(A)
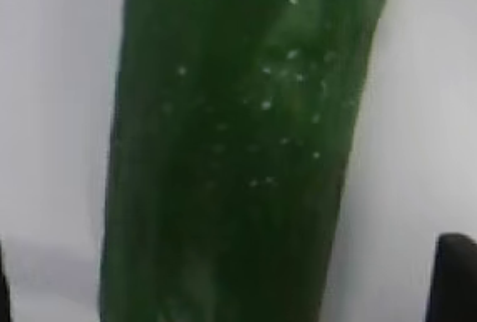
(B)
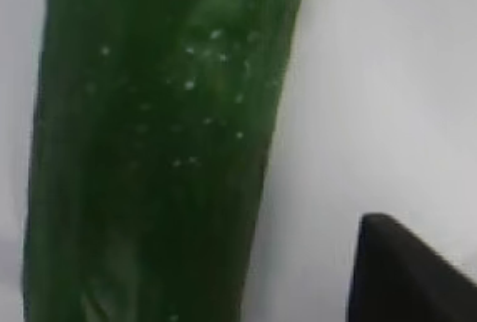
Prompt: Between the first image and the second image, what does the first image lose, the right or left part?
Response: right

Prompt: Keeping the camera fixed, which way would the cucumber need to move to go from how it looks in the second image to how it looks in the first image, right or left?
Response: right

